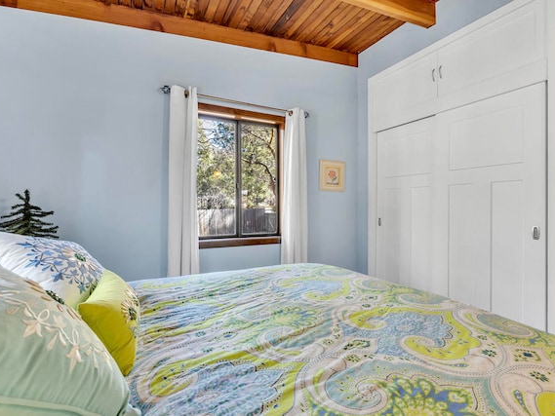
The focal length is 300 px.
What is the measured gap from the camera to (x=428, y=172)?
8.42 ft

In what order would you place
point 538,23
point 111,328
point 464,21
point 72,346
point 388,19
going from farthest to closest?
point 388,19 → point 464,21 → point 538,23 → point 111,328 → point 72,346

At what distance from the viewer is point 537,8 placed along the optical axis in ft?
5.96

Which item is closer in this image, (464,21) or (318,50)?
(464,21)

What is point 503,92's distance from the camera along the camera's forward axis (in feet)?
6.54

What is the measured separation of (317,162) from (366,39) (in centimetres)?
137

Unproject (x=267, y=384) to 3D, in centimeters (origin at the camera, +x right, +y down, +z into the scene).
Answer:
(-2, 43, 73)

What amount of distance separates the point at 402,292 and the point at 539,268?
1.12 metres

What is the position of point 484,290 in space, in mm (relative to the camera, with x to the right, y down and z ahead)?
(1503, 602, 2135)

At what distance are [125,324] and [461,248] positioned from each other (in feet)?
7.69

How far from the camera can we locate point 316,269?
1.87 meters

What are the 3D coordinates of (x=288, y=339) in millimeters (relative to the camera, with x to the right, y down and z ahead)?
(36, 429, 972)

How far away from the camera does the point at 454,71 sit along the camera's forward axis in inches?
91.3

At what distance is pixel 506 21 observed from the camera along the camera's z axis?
1980 mm

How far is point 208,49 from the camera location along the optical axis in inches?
110

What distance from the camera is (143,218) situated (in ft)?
8.48

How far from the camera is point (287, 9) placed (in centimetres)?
261

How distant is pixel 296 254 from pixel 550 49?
7.79 feet

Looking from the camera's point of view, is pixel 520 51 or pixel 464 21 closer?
pixel 520 51

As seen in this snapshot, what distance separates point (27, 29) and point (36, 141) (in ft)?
2.78

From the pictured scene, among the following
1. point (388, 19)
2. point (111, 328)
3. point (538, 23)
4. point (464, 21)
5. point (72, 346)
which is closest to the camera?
point (72, 346)

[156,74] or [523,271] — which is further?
[156,74]

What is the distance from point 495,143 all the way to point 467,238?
2.32 feet
